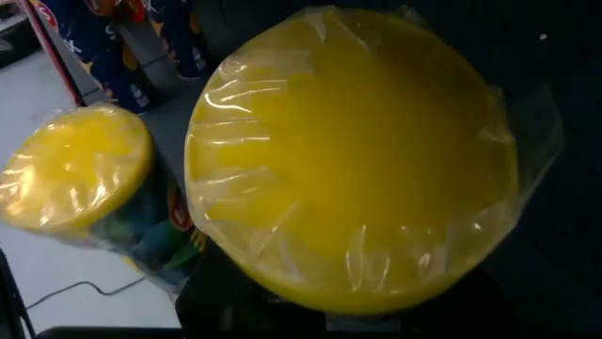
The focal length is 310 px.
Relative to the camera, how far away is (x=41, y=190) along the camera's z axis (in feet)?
0.41

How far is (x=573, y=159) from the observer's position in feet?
0.76

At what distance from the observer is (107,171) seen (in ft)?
0.40

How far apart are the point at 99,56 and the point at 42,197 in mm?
325

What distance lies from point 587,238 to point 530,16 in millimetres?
191

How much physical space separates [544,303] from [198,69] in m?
0.51

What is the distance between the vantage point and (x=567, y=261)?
0.922ft

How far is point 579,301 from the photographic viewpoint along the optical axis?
0.896 ft

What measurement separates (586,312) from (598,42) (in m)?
0.23

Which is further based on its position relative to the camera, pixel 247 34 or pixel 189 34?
pixel 247 34

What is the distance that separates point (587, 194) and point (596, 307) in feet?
0.37

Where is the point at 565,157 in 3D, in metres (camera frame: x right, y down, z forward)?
(0.207, -0.009, 0.235)

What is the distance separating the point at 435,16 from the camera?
0.26m

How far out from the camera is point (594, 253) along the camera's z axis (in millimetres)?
259

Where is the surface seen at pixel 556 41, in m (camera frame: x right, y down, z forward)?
(0.169, -0.084, 0.200)

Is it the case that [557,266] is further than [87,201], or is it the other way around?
[557,266]

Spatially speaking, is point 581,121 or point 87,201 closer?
point 87,201

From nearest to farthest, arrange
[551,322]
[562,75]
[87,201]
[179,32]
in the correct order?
[87,201] → [562,75] → [551,322] → [179,32]

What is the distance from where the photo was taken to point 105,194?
0.385 feet

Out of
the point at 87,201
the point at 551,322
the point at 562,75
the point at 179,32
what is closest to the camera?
the point at 87,201

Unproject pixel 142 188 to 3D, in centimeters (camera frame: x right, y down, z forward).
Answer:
(-6.3, 0.8, 12.5)

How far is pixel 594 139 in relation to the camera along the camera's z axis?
0.21 meters

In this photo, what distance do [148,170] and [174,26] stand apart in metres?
0.36
